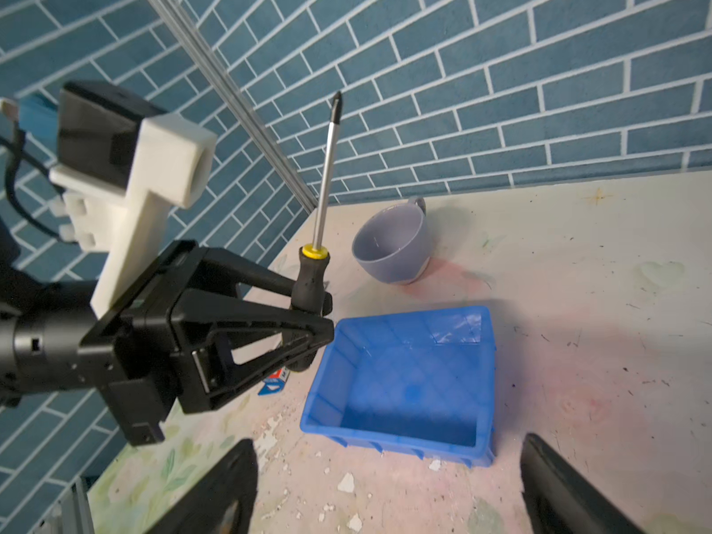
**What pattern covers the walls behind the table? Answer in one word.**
Brick

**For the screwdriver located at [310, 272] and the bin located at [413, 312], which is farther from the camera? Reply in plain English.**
When the screwdriver located at [310, 272] and the bin located at [413, 312] are compared by camera distance, the farther is the bin.

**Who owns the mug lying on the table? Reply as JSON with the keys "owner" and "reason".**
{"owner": null, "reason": "The photo doesn't show who the mug belongs to, so I can't tell."}

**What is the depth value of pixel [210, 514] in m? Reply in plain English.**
From where the picture was taken, pixel [210, 514] is about 0.068 m away.

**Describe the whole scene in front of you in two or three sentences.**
A black robot gripper on the left holds a screwdriver upright above a pale, worn tabletop. An empty blue plastic bin sits on the table, with a greyish-purple mug tipped on its side behind it. Blue-grey walls with a brick pattern and light lines surround the table.

